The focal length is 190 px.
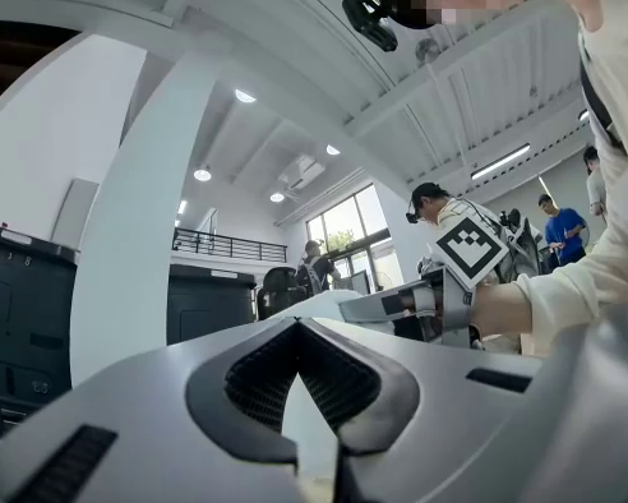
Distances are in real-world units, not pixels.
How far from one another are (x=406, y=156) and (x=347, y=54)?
71.97 inches

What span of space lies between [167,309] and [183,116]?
716 millimetres

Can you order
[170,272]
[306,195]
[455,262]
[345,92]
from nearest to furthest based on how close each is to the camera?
[455,262] → [170,272] → [345,92] → [306,195]

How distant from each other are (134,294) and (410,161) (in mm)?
3397

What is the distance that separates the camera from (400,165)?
8.977 feet

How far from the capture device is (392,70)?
1286 millimetres

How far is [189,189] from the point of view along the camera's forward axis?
5420mm

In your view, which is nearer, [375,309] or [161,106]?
[375,309]

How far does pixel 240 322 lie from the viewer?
859 mm

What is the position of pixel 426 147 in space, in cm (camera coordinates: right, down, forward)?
(167.9, -146.2, 234.6)

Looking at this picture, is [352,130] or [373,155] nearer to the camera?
[352,130]

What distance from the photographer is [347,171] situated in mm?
5406

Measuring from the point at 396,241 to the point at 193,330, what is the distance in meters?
4.980

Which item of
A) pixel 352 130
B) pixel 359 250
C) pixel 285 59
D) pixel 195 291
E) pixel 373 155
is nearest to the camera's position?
pixel 195 291

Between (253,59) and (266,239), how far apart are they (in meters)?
6.700

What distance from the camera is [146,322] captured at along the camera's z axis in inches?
13.33

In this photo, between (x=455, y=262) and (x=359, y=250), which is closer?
(x=455, y=262)

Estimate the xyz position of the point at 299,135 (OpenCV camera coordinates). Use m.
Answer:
(-0.392, -3.252, 4.813)

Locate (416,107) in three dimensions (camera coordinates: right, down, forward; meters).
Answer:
(1.228, -1.615, 1.721)

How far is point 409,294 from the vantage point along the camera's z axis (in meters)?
0.188

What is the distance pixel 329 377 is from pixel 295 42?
1.914 metres

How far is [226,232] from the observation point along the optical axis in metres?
6.353

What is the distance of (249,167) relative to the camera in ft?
18.963
